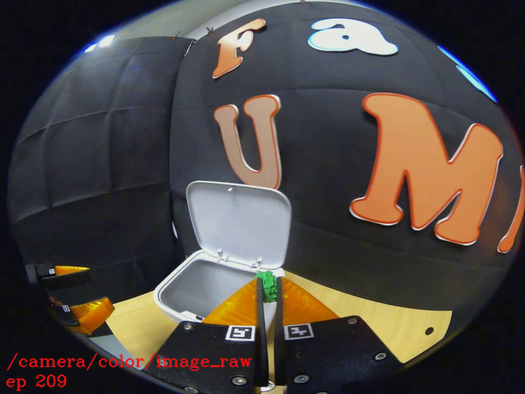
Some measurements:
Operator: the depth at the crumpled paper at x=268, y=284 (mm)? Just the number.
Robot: 122
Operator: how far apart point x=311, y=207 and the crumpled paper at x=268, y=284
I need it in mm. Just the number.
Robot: 334
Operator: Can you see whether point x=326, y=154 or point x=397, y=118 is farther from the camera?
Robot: point x=326, y=154
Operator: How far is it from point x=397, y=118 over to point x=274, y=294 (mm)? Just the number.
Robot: 375
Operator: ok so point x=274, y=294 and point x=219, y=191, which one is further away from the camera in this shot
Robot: point x=219, y=191
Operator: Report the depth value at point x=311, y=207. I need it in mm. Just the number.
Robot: 430
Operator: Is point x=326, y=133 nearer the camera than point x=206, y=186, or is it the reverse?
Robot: point x=206, y=186
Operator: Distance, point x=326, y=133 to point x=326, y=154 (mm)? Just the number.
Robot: 54
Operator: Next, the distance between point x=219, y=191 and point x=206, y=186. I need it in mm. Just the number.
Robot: 24
